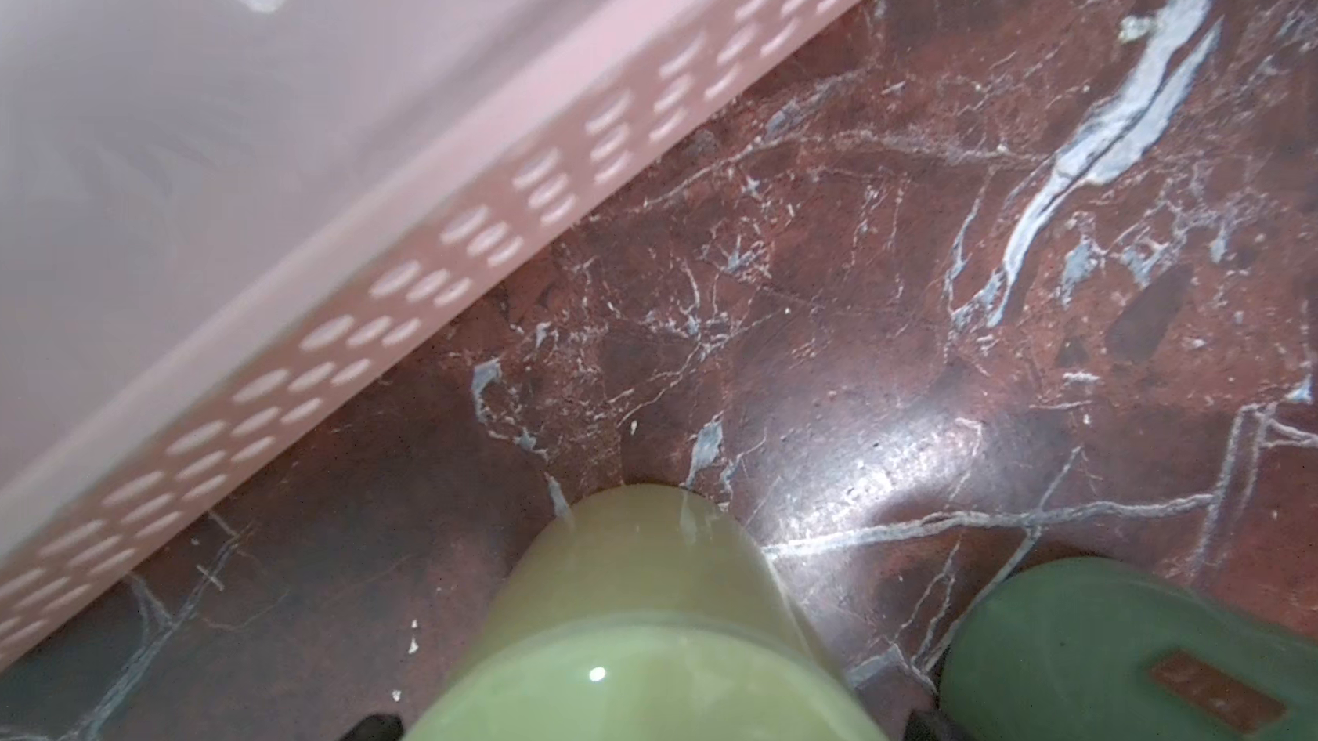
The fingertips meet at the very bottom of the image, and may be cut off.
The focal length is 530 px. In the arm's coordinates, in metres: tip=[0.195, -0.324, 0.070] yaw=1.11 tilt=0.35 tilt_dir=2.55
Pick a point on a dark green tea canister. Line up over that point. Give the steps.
Dark green tea canister: pixel (1122, 702)
Spot straight below the gripper: (643, 593)
Gap right in the picture ≈ 0.099 m
Gap up in the picture ≈ -0.003 m
Picture right, in the arm's axes = (cos(yaw), sin(yaw)) = (cos(1.11), sin(1.11)) = (0.445, 0.896)
Picture up, in the arm's axes = (-sin(yaw), cos(yaw)) = (-0.896, 0.445)
Move = gap right × picture right + gap up × picture up = 0.099 × (0.445, 0.896) + (-0.003) × (-0.896, 0.445) = (0.047, 0.087) m
New position = tip + move = (0.195, -0.324) + (0.047, 0.087) = (0.242, -0.237) m
Length of the move = √(0.047² + 0.087²) = 0.099 m
Lined up before moving (within 0.02 m)? 0.099 ≥ 0.02, so no
